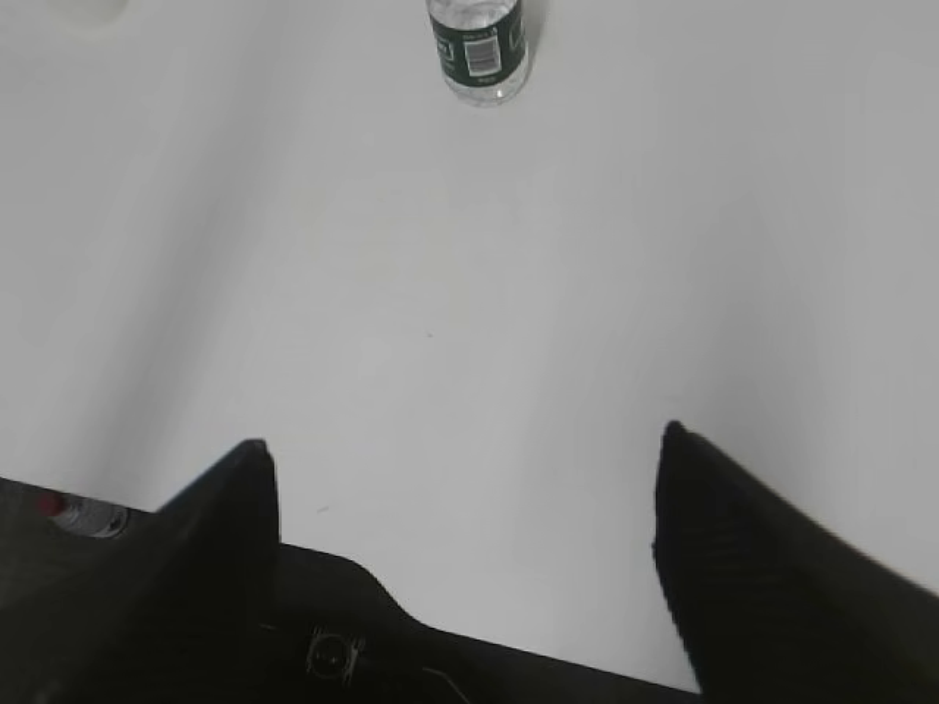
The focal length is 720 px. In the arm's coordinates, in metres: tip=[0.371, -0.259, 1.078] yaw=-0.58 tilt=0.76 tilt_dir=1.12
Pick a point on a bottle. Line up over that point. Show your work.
Bottle: at (477, 50)
Spot straight below the gripper: (523, 541)
Offset right in the image ≈ -0.014 m
Offset up in the image ≈ 0.273 m
Image right, in the arm's axes = (cos(yaw), sin(yaw)) = (cos(-0.58), sin(-0.58)) = (0.836, -0.548)
Image up, in the arm's axes = (-sin(yaw), cos(yaw)) = (0.548, 0.836)
Move = offset right · image right + offset up · image up = -0.014 · (0.836, -0.548) + 0.273 · (0.548, 0.836) = (0.138, 0.236) m
Goal = tip + move = (0.371, -0.259) + (0.138, 0.236) = (0.509, -0.023) m
Length of the move = √(0.138² + 0.236²) = 0.273 m
Lined up already (within 0.02 m)? 0.273 ≥ 0.02, so no
